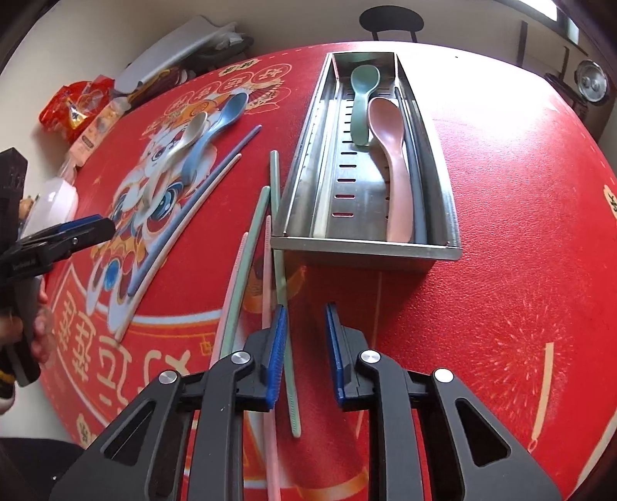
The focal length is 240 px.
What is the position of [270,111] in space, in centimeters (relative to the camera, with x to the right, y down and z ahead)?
(-4.1, -17.6, 25.1)

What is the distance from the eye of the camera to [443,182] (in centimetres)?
11.2

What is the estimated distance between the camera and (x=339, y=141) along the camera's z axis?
0.20 meters

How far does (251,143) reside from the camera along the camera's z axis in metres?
0.23

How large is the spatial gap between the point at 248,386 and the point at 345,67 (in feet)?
1.11

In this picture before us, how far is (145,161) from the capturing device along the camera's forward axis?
0.972ft

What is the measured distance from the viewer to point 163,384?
0.195ft

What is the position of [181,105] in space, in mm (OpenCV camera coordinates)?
(-248, -303, 362)

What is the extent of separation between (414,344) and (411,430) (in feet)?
0.28

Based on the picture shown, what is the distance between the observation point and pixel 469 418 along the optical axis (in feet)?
0.15

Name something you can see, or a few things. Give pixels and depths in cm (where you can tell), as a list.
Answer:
- white container (58,200)
- green spoon (362,100): 18.9 cm
- pink spoon (389,154): 15.5 cm
- steel utensil tray (366,251): 10.9 cm

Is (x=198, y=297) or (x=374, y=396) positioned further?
(x=198, y=297)

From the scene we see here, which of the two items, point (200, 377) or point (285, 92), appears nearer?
point (200, 377)

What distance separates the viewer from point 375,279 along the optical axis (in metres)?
0.14

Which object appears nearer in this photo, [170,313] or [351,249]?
[351,249]

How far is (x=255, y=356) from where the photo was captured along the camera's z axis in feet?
0.27

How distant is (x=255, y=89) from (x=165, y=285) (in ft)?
1.00

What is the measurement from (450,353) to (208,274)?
17.7cm
